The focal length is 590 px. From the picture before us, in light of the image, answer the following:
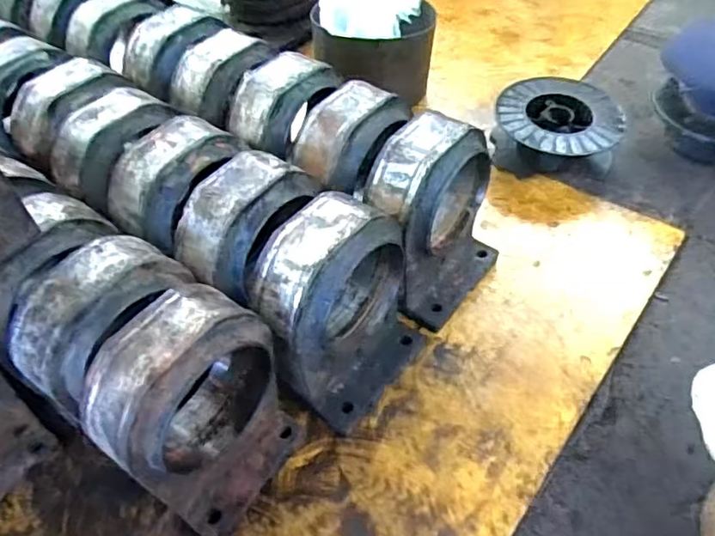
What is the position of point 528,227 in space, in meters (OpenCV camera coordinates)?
(0.330, -0.079, 1.144)

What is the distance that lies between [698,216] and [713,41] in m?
0.343

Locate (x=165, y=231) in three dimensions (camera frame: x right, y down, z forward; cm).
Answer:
(-27.3, -5.2, 84.0)

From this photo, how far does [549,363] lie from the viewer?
94.8 cm

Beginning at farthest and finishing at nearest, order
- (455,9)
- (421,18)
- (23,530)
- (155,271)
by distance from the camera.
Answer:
(455,9) → (421,18) → (23,530) → (155,271)

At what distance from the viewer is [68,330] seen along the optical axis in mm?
665

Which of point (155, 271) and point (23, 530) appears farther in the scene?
point (23, 530)

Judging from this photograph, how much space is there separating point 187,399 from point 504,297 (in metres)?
0.559

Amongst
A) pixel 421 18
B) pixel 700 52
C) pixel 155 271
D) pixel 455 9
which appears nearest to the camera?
pixel 155 271

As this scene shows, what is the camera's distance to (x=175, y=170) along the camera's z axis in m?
0.832

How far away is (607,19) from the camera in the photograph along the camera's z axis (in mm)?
1686

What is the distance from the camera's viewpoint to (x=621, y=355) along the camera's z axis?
3.178 ft

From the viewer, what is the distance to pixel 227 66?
39.81 inches

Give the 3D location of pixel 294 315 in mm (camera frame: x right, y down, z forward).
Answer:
(-77, 58, 718)

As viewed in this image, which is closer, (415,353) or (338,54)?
(415,353)

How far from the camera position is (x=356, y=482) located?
2.744ft

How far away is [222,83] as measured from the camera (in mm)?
1017

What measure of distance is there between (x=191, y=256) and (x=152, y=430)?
26.4cm

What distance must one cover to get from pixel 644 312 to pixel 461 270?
12.63 inches

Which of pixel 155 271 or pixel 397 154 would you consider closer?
pixel 155 271

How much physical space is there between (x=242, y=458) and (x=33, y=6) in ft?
3.337

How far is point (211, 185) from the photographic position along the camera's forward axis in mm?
786

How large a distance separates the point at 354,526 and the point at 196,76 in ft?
2.511
